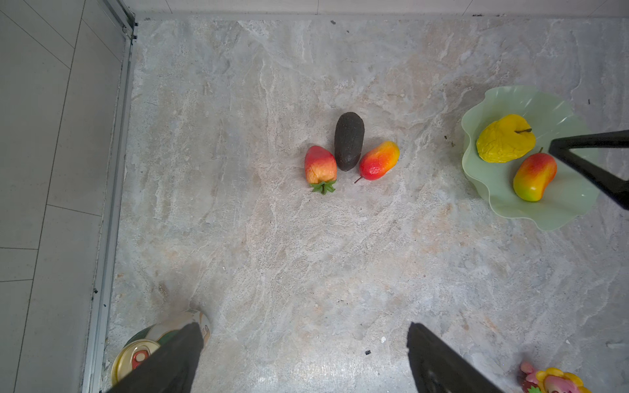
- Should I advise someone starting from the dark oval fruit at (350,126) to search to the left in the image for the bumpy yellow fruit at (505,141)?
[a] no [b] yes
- [a]
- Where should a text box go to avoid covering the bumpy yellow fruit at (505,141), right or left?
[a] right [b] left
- [b]
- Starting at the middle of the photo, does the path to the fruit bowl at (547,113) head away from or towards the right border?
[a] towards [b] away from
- [a]
